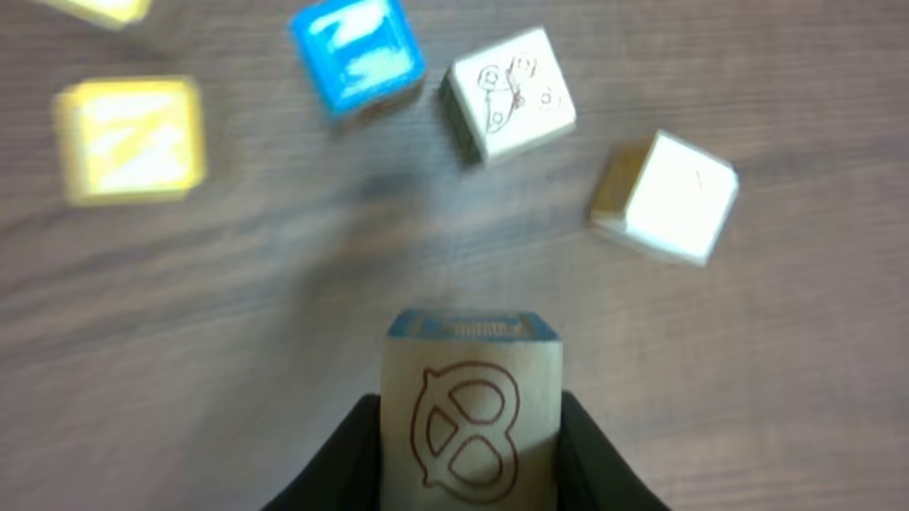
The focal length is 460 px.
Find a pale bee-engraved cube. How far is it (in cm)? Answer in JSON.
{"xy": [506, 83], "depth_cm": 13.4}
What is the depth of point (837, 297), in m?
0.190
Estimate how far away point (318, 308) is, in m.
0.163
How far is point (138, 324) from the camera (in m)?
0.156
